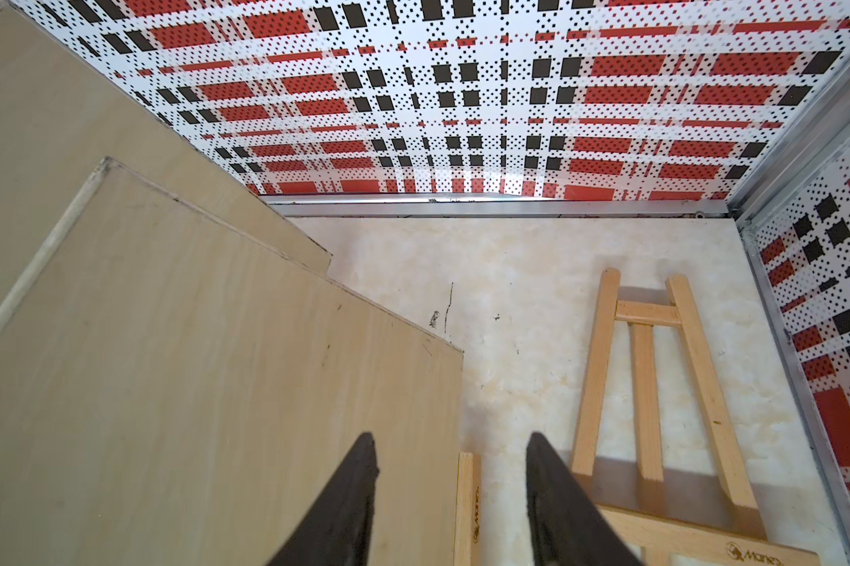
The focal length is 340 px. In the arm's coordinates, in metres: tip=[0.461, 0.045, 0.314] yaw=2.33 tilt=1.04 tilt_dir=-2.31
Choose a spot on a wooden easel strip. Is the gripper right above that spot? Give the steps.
Wooden easel strip: pixel (592, 398)
Going straight down, the gripper lands at: (478, 484)
Gap right in the image ≈ 0.118 m
Gap up in the image ≈ 0.071 m
Image right, in the arm's axes = (cos(yaw), sin(yaw)) = (cos(2.33), sin(2.33)) = (-0.688, 0.725)
Image up, in the arm's axes = (-sin(yaw), cos(yaw)) = (-0.725, -0.688)
Move = gap right × image right + gap up × image up = 0.118 × (-0.688, 0.725) + 0.071 × (-0.725, -0.688) = (-0.133, 0.037) m
Target = tip + move = (0.461, 0.045) + (-0.133, 0.037) = (0.328, 0.082) m
Distance to move = √((-0.133)² + 0.037²) = 0.138 m
Lined up (within 0.02 m)? 0.138 ≥ 0.02, so no
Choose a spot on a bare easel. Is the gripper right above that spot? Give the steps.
Bare easel: pixel (742, 547)
Going straight down, the gripper lands at: (478, 484)
Gap right in the image ≈ 0.203 m
Gap up in the image ≈ -0.038 m
Image right, in the arm's axes = (cos(yaw), sin(yaw)) = (cos(2.33), sin(2.33)) = (-0.688, 0.725)
Image up, in the arm's axes = (-sin(yaw), cos(yaw)) = (-0.725, -0.688)
Move = gap right × image right + gap up × image up = 0.203 × (-0.688, 0.725) + (-0.038) × (-0.725, -0.688) = (-0.112, 0.173) m
Target = tip + move = (0.461, 0.045) + (-0.112, 0.173) = (0.349, 0.218) m
Distance to move = √((-0.112)² + 0.173²) = 0.206 m
Lined up (within 0.02 m)? 0.206 ≥ 0.02, so no
